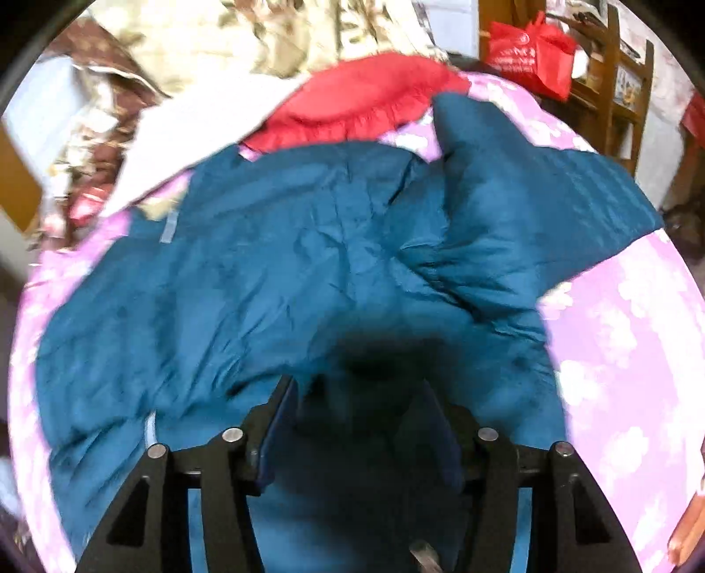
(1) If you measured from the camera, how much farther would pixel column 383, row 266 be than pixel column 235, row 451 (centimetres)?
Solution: 12.1 centimeters
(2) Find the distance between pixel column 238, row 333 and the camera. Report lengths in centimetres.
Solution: 18.4 centimeters
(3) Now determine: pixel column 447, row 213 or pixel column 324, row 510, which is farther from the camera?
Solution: pixel column 447, row 213
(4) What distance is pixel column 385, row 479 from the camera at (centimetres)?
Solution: 12.5 centimeters
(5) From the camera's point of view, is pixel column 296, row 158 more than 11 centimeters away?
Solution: yes
